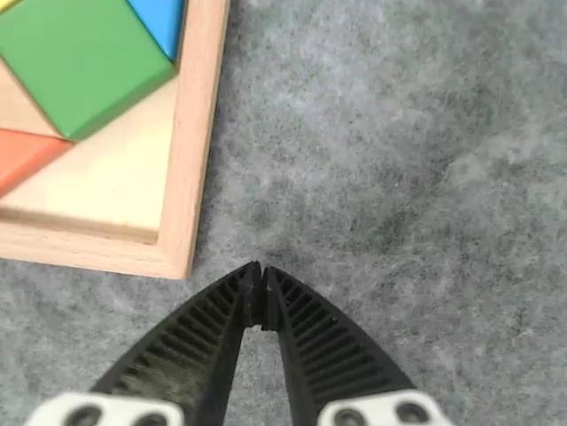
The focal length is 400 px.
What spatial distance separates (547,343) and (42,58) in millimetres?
182

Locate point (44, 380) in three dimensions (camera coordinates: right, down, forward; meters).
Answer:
(-0.080, 0.054, 0.129)

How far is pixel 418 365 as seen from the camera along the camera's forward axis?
0.449 ft

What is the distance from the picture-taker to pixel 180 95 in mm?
114

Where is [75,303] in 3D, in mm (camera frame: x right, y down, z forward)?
(-68, 29, 127)

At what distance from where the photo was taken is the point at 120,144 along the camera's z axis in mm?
120

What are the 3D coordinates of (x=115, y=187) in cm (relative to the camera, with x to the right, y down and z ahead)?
(-5.3, -0.8, 12.1)

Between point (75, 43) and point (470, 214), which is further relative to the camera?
point (470, 214)

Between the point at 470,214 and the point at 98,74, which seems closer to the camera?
the point at 98,74

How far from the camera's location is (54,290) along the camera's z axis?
12.6cm

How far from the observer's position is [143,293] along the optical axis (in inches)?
5.02

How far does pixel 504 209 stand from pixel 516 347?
48 mm

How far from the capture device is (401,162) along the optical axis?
13.0cm

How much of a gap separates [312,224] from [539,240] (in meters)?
0.078

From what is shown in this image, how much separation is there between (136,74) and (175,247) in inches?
1.93

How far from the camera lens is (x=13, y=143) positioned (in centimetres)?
11.0

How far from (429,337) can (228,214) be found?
7.9cm

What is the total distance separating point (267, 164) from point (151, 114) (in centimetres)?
3.8

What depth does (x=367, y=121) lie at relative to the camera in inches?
5.06

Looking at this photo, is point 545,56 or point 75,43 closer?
point 75,43

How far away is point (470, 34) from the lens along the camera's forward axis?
0.127 meters
